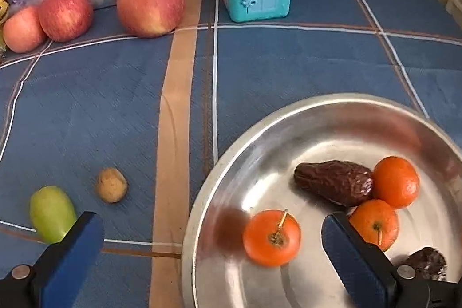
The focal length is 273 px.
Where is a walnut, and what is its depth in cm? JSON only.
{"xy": [111, 185], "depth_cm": 18.3}
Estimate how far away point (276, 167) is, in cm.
19.0
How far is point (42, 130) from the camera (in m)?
0.238
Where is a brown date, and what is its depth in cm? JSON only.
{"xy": [334, 183], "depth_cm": 16.1}
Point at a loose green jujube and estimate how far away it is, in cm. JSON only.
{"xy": [52, 213], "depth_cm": 16.5}
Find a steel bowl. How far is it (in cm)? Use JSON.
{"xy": [301, 117], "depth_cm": 18.3}
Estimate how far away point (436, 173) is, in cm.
16.2
